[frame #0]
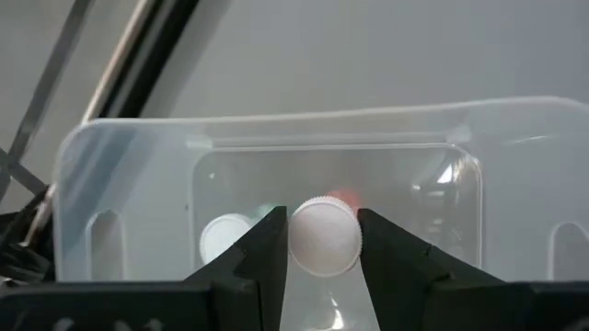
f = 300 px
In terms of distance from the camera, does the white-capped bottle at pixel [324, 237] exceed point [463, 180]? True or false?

False

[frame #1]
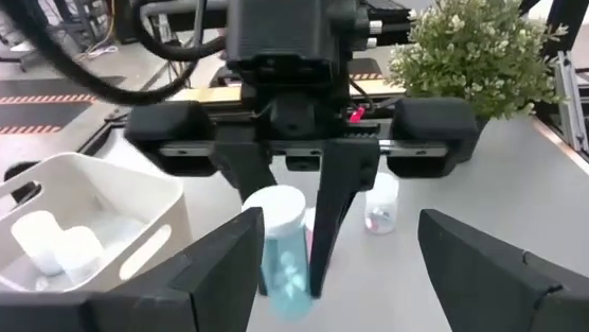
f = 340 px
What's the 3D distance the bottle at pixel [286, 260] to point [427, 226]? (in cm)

6.9 cm

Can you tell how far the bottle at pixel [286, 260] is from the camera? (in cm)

14.8 cm

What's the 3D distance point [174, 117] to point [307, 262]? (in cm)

10.4 cm

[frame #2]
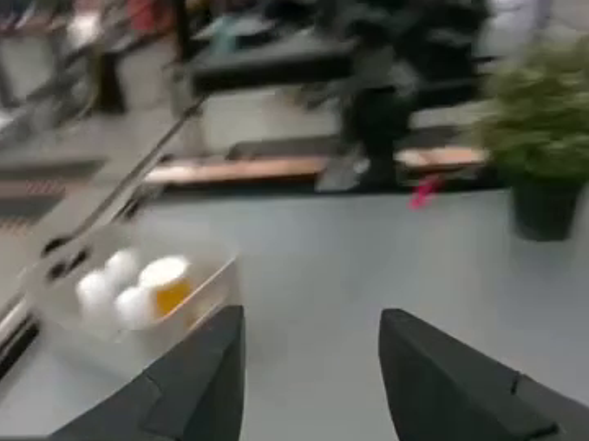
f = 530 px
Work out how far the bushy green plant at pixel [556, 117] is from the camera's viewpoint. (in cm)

50.0 cm

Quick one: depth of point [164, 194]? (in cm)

82.5 cm

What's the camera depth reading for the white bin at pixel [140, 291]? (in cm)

48.7 cm

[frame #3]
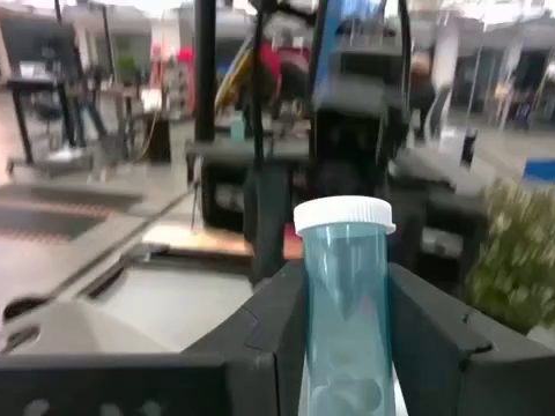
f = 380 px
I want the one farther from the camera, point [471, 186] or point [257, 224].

Point [471, 186]

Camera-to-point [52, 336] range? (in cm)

41.3 cm

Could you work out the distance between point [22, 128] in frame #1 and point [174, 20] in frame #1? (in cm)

209.9 cm

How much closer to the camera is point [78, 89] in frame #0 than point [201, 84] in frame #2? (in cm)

80.1 cm

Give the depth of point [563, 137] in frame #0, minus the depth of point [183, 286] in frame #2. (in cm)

-34.2 cm

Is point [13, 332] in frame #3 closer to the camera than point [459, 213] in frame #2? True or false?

True

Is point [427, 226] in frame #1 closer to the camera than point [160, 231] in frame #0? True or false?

True

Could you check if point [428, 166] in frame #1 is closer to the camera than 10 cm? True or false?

False

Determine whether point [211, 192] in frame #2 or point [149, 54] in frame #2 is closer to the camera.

Point [211, 192] in frame #2

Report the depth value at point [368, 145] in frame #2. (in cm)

72.4 cm

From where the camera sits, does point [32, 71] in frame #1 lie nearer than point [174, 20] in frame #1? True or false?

False

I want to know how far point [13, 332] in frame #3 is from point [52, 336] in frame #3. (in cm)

3.4 cm

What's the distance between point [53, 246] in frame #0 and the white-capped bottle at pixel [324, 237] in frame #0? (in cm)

20.8 cm

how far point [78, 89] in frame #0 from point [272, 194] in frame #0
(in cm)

17.0 cm

